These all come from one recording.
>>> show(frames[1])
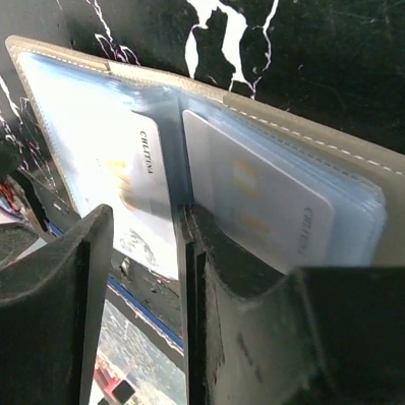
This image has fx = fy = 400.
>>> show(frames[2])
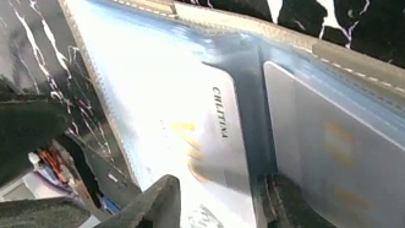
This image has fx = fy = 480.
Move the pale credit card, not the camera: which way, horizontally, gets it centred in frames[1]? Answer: left
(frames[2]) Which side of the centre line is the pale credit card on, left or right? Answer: right
